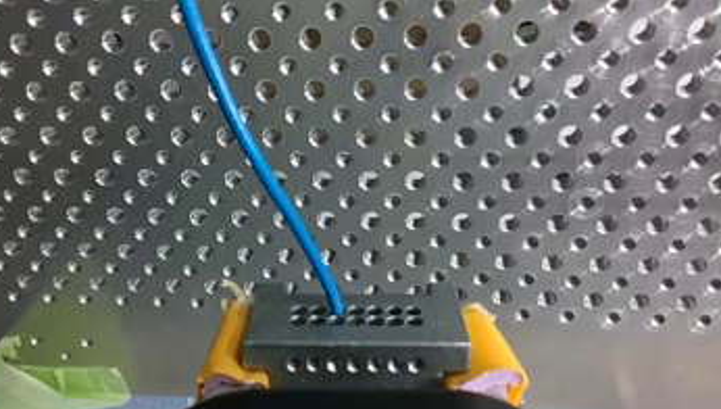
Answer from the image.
| farther one between the point at (578, 211) and the point at (138, 337) | the point at (138, 337) |
